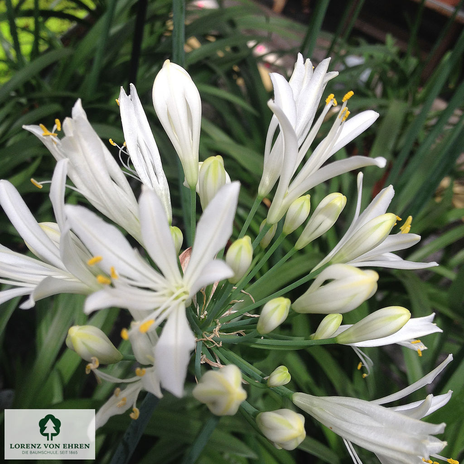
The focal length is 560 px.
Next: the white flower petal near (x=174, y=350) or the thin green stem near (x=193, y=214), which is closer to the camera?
white flower petal
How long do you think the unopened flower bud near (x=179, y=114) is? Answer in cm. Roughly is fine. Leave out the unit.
4
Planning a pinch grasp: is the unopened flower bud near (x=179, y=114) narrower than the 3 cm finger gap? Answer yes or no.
Yes.
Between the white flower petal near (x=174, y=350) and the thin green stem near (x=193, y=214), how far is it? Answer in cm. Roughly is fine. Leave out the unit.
6
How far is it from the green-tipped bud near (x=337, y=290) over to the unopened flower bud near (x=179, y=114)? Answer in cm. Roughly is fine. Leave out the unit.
8
